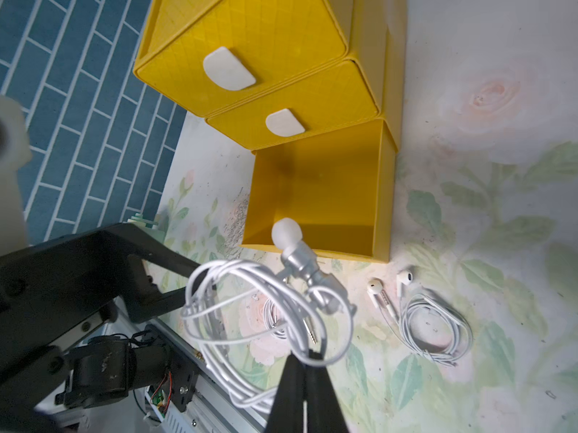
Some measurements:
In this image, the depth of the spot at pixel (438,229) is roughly 25.1 cm.
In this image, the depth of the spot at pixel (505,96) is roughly 24.5 cm.
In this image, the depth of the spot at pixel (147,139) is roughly 69.2 cm.
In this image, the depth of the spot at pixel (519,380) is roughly 18.8 cm.
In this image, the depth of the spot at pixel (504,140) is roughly 23.6 cm.
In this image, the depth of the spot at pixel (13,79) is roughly 50.4 cm.
